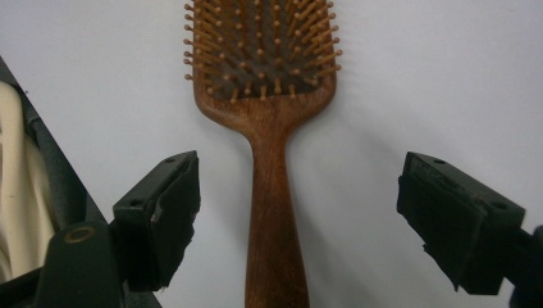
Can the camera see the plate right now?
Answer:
No.
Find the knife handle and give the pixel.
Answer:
Knife handle not found.
Point to the hairbrush handle, then give the depth in meters.
Answer:
[272, 225], 0.133 meters
What distance is the spot at [455, 247] from the camera at?
Answer:
0.071 meters.
Which is the closer of the two, the spot at [95, 69] or the spot at [274, 204]?
Answer:
The spot at [274, 204].
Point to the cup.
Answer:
Not visible.
